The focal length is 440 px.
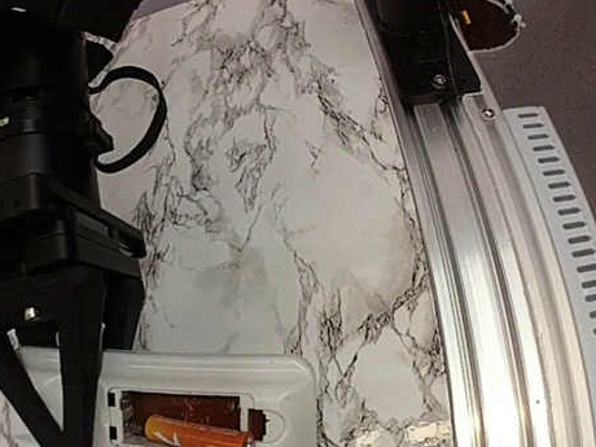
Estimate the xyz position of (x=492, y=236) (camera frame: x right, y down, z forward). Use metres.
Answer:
(0.130, 0.007, 0.273)

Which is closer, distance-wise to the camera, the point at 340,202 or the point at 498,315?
the point at 498,315

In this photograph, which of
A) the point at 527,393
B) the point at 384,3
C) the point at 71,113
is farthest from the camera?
the point at 384,3

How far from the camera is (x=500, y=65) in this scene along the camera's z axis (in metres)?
0.340

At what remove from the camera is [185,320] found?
29.2 centimetres

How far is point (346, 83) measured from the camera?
36.5cm

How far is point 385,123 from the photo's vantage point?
1.099ft

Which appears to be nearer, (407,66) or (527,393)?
(527,393)

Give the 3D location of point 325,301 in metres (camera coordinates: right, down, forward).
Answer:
(0.018, 0.050, 0.278)

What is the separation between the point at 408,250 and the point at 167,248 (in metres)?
0.178

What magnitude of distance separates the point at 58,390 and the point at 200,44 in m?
0.398

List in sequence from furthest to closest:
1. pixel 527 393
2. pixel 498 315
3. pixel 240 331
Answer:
pixel 240 331
pixel 498 315
pixel 527 393

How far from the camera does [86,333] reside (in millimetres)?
135

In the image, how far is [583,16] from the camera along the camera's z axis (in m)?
0.352

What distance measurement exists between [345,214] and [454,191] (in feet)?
0.261

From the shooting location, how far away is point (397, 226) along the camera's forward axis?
0.292m

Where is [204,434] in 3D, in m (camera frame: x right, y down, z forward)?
(-0.033, 0.075, 0.140)

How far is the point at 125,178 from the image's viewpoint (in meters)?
0.371

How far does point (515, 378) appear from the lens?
0.747ft

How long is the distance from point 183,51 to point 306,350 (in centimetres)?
34.9

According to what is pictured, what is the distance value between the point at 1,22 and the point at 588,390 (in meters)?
0.369

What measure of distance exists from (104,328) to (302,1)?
40.6 cm

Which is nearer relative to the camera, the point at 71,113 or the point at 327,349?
the point at 71,113
